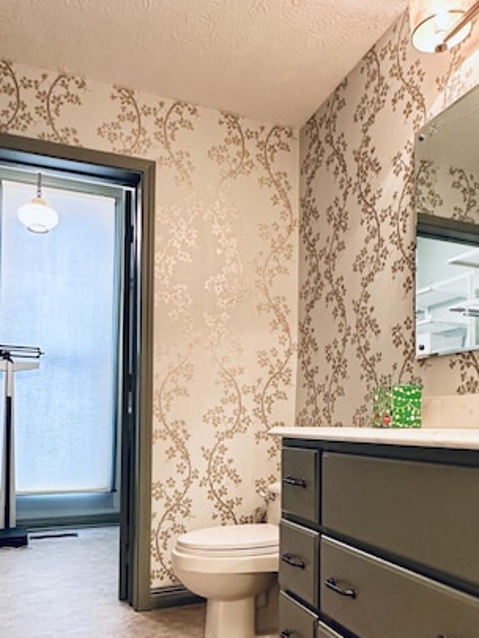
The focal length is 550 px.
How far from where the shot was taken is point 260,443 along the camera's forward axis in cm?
274

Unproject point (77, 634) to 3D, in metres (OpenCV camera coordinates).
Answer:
(-0.67, 1.32, 2.14)

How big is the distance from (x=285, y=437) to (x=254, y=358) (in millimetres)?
1147

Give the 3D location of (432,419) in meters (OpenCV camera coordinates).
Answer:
(0.67, 0.36, 1.87)

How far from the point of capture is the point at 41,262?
15.2 ft

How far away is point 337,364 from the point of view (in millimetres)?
2492

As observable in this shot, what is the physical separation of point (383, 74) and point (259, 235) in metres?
0.90

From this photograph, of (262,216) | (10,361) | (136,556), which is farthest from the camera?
(10,361)

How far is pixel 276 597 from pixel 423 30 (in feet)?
7.03

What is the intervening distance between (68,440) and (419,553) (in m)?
3.95

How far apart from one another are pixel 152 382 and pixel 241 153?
125 cm

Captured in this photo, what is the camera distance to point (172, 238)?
2.75 m

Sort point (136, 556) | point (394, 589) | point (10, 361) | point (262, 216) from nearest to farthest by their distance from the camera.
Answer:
1. point (394, 589)
2. point (136, 556)
3. point (262, 216)
4. point (10, 361)

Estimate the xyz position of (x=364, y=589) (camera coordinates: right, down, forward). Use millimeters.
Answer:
(288, 630, 1183)

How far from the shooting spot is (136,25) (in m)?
2.41

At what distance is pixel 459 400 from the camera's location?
176cm

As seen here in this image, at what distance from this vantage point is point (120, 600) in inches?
99.9

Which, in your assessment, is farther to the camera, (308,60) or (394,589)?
(308,60)

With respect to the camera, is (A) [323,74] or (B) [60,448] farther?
(B) [60,448]

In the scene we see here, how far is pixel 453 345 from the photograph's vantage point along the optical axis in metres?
1.81

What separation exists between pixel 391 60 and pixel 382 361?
3.84ft

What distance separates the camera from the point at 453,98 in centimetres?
196

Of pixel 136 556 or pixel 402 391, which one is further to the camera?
pixel 136 556
